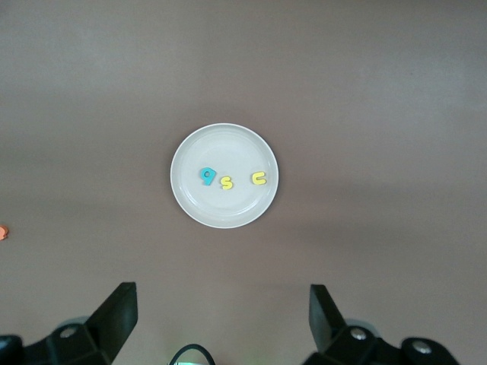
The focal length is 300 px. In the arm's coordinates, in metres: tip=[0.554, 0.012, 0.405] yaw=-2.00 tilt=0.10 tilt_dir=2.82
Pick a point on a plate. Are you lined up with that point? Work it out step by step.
Plate: pixel (224, 166)
Going straight down, the gripper lands at: (235, 169)
Error right in the picture ≈ -0.020 m
Error up in the picture ≈ 0.005 m
Picture right, in the arm's axes = (cos(yaw), sin(yaw)) = (cos(-2.00), sin(-2.00)) = (-0.416, -0.909)
Picture up, in the arm's axes = (-sin(yaw), cos(yaw)) = (0.909, -0.416)
Move = error right * picture right + error up * picture up = -0.020 * (-0.416, -0.909) + 0.005 * (0.909, -0.416) = (0.013, 0.016) m
Goal = tip + move = (0.554, 0.012) + (0.013, 0.016) = (0.567, 0.028) m
Distance to move = sqrt(0.013^2 + 0.016^2) = 0.021 m
Lined up (within 0.02 m)? 0.021 >= 0.02, so no
